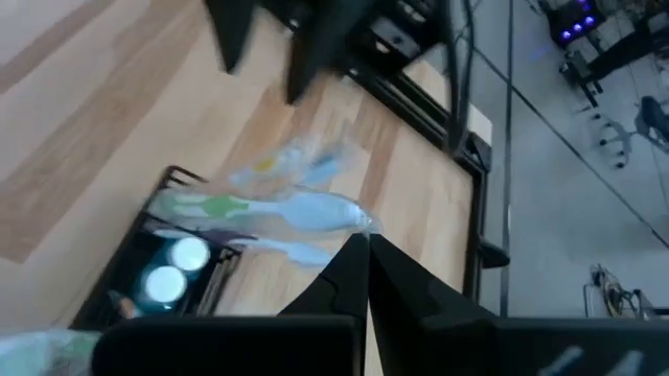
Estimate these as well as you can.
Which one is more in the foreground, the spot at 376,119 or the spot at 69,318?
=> spot at 69,318
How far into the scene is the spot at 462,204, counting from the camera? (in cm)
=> 59.7
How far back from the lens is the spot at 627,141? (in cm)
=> 418.4
